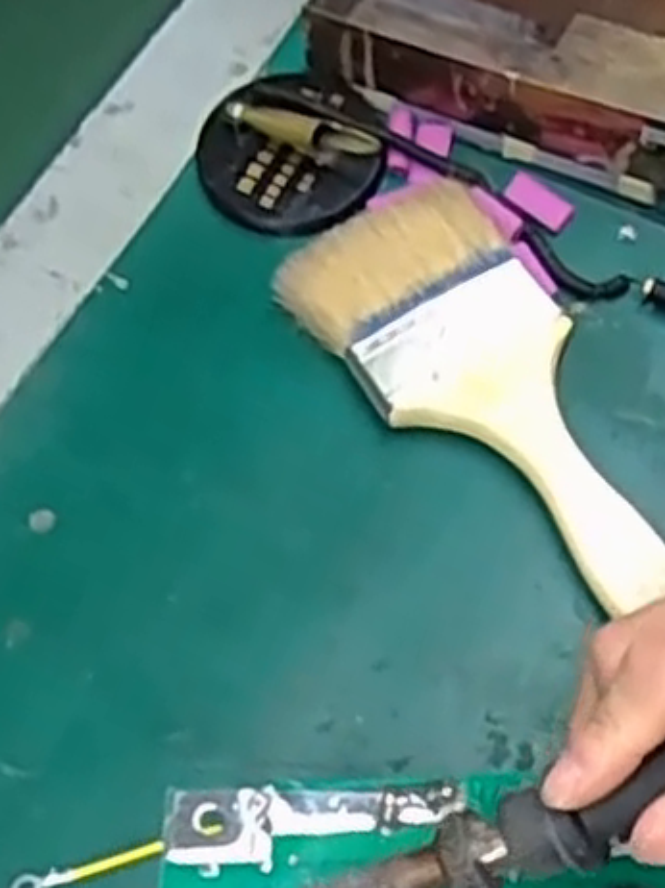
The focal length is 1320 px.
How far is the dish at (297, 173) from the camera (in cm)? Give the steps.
Endpoints: (193, 156), (386, 156)
Physical span ≈ 7.1 cm
Span in pixels = 386 − 193 = 193 px
Depth = focal length × physical span ÷ span in pixels = 1320 × 7.1 ÷ 193 = 48.6 cm
